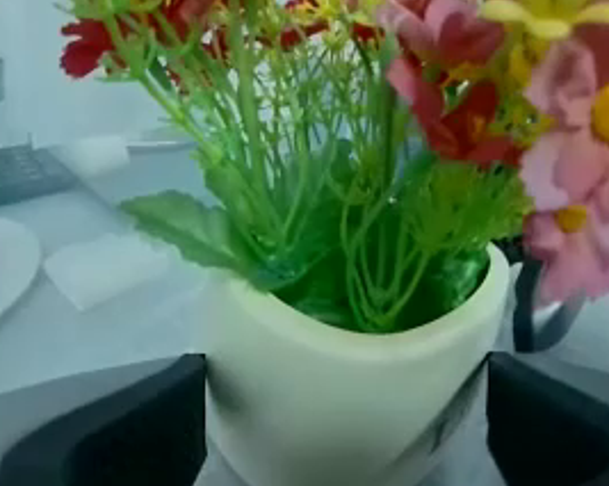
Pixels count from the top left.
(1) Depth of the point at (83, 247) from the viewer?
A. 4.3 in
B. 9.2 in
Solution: B.
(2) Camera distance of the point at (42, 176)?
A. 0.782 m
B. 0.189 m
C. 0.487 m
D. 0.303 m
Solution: D.
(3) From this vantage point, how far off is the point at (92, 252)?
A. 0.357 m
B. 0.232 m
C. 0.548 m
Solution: B.
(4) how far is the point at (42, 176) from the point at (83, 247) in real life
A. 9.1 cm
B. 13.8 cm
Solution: B.
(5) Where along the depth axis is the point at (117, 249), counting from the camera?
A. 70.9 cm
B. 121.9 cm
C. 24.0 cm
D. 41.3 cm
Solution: C.
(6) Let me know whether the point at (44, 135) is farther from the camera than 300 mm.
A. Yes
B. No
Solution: A.
